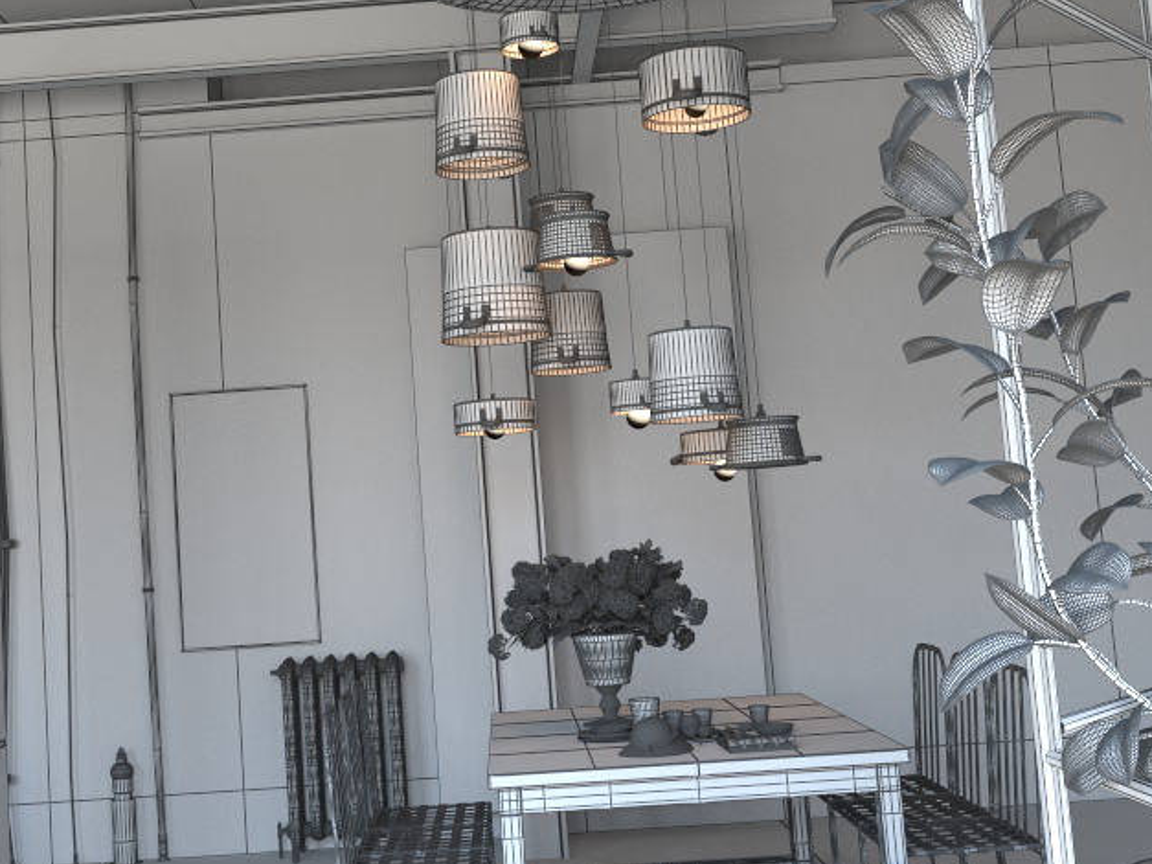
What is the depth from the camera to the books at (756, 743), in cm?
501.8
